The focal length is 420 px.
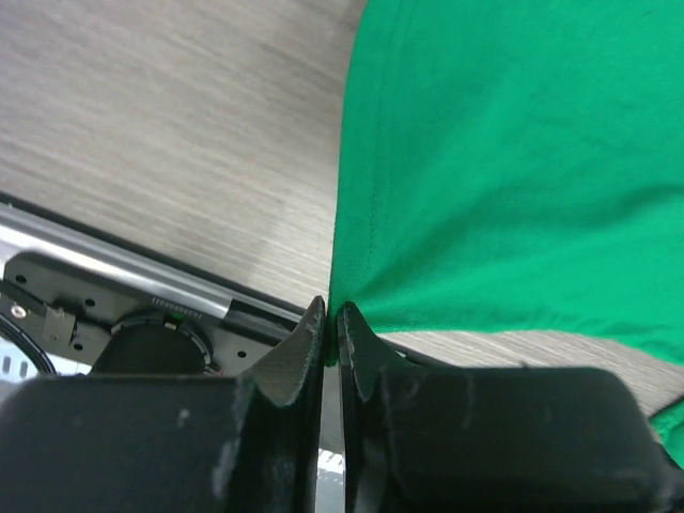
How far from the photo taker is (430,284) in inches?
10.03

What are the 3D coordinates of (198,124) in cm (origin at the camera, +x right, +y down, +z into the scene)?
(-7.6, -7.0, 21.9)

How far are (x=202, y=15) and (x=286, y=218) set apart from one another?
4.31 inches

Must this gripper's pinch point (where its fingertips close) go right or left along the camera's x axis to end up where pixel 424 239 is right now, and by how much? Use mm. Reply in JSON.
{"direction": "right", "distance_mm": 51}

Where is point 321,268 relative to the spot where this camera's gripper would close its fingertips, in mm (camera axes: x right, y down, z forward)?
(-10, -12, 116)

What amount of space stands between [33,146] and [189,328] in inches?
5.24

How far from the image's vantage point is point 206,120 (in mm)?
218

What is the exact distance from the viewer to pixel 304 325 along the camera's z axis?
117 millimetres

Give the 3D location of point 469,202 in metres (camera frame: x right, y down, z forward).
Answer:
(0.073, -0.032, 0.240)

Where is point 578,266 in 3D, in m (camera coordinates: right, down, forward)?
(0.150, 0.005, 0.266)

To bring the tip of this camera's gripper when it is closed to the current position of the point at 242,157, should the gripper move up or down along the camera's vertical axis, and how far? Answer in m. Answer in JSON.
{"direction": "up", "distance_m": 0.073}

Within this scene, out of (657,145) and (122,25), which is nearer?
(122,25)

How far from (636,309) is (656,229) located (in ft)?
0.202

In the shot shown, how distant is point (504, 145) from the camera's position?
0.749ft

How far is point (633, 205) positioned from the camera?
246 mm

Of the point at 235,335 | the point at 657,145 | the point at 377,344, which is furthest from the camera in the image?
the point at 235,335

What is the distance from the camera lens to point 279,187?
0.780 ft

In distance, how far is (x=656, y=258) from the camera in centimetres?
26.6

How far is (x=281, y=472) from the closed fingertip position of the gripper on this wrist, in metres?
0.094

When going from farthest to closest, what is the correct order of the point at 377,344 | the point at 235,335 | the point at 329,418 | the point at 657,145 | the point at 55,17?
the point at 329,418
the point at 235,335
the point at 657,145
the point at 55,17
the point at 377,344

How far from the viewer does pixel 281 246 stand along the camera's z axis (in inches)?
10.08

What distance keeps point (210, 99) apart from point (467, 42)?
0.427 ft

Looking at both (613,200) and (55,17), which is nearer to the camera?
(55,17)

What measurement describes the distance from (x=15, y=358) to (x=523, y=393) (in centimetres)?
35.9

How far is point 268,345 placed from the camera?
28.8 cm

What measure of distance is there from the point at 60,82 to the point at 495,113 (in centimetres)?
22.0

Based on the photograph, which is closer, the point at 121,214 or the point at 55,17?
the point at 55,17
